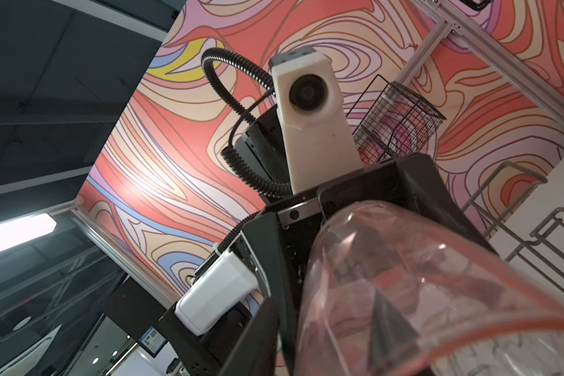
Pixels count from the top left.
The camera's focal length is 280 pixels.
Q: How far is the translucent pink tumbler from the end of the gripper fingers, in metres? Leave out the unit.
A: 0.038
